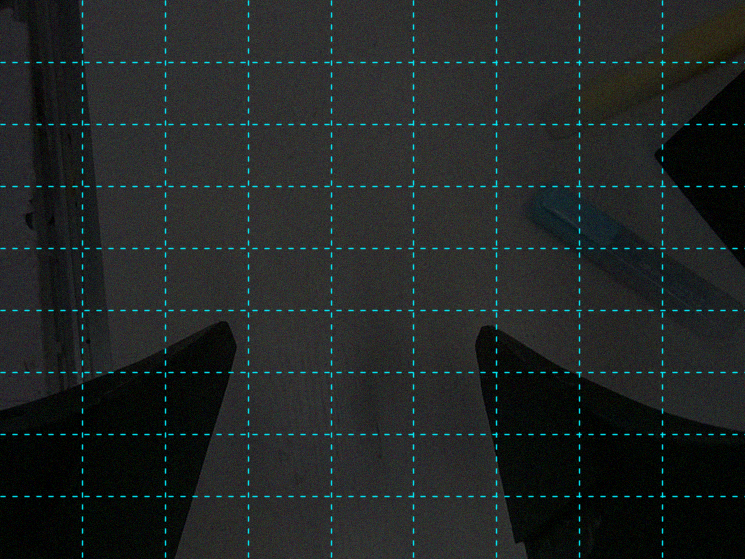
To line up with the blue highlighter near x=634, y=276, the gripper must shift right.
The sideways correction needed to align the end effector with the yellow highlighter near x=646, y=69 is 15.3cm to the right.
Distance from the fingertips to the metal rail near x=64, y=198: 28.5cm.
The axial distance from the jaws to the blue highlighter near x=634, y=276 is 7.0cm.
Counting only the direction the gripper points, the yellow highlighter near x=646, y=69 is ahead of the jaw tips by 16.4cm.
